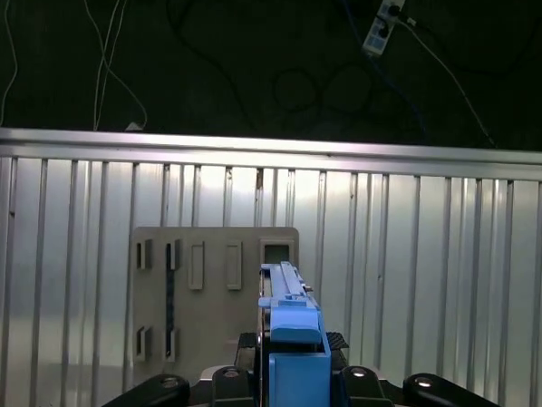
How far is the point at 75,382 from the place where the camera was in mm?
448

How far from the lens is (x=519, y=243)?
457mm

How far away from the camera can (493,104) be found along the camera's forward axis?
1.302 m

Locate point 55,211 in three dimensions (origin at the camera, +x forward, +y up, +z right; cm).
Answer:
(45.4, -1.0, -27.7)

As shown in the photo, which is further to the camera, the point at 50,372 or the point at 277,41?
the point at 277,41

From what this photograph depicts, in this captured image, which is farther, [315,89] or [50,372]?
[315,89]

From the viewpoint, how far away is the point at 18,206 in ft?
1.490

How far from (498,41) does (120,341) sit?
5.042ft

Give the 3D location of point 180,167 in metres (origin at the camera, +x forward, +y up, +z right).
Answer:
(0.459, 0.046, -0.115)

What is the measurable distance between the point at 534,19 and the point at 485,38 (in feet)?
0.625

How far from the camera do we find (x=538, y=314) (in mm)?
453

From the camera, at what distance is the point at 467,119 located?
129.9 cm

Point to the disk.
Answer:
(289,306)

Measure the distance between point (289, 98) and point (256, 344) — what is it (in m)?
1.235

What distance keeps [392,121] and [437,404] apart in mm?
1304

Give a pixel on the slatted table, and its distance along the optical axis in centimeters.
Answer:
[430,287], 45.5 centimeters

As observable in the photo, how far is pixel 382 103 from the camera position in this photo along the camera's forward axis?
1296 mm

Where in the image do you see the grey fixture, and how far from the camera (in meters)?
[203, 306], 0.442 meters

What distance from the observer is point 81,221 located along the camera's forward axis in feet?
1.488
